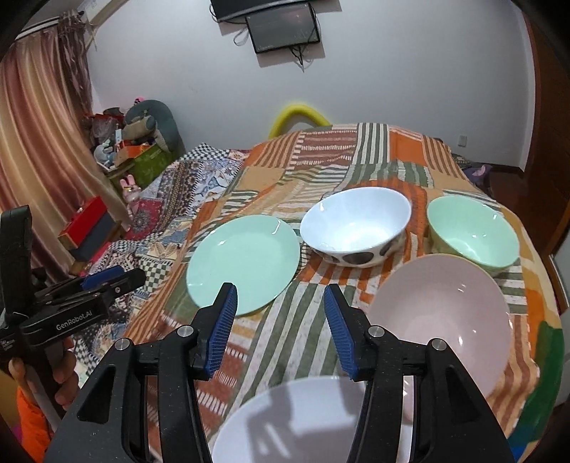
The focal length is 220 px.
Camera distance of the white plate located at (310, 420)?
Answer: Around 15.3 cm.
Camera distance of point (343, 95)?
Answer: Around 115.0 cm.
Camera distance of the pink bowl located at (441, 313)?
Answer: Around 17.5 cm.
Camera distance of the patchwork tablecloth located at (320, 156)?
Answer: Around 62.0 cm.
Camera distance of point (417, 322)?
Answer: Around 18.5 cm.
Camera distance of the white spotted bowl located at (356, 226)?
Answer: Around 30.6 cm.
